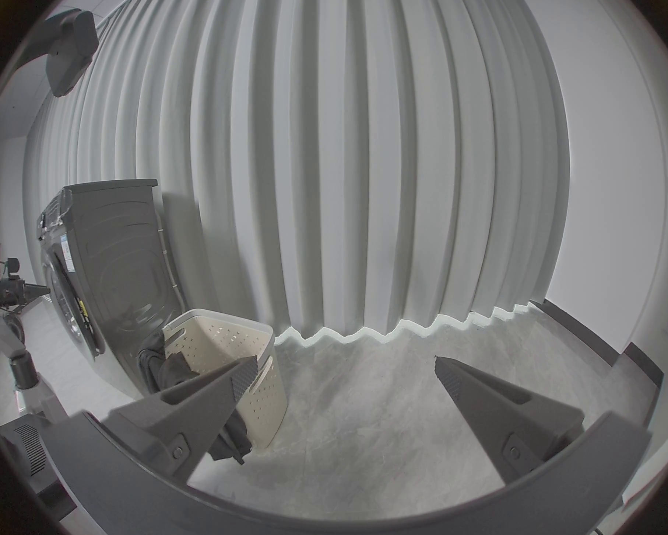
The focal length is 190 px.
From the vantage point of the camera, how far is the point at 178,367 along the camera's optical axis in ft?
1.209

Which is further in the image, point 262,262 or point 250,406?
point 262,262

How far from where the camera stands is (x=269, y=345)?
0.466 metres

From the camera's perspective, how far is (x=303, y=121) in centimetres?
62.8

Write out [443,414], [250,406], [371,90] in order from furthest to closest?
[371,90] → [443,414] → [250,406]

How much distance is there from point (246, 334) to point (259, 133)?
74.9 cm

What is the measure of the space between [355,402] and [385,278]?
529 millimetres

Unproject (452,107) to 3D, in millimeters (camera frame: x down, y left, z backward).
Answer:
(-666, -486, -560)

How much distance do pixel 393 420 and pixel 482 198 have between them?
0.997 meters

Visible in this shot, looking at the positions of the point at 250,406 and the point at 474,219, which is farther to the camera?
the point at 474,219

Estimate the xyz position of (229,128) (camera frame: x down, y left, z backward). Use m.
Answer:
(-0.619, 0.474, -0.678)

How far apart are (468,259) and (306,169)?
877 mm

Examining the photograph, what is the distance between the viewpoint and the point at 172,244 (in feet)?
2.454

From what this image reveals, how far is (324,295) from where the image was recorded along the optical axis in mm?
933

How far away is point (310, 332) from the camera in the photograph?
950 mm

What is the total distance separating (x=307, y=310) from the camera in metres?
0.895

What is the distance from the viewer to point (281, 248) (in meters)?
0.860

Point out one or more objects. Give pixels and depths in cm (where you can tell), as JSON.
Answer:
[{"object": "black skirting board", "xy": [599, 341]}, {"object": "basket", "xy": [225, 341], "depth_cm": 61.4}]
